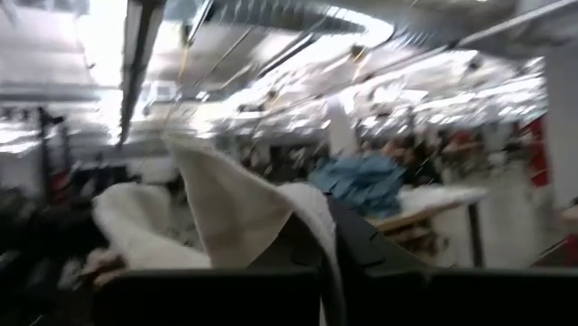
> Camera distance of the spot at pixel (100, 89)? [metres]
4.73
> what is distance between the spot at pixel (45, 53) and the spot at pixel (100, 89)
[metres]
0.92
> Work out how far the spot at pixel (561, 80) is from the camera's viewpoint. [metres]
4.45
> Tell which is farther away: the spot at pixel (289, 99) or the spot at pixel (314, 175).
spot at pixel (289, 99)
> Tell me if the spot at pixel (45, 53) is beyond 2.3 m from the camera. Yes or no?
yes
> Give an estimate of the distance between the spot at pixel (66, 73) and the spot at pixel (336, 143). [metres]
4.39
> How far is the spot at pixel (561, 80) from the spot at pixel (289, 99)? [metres]
4.26
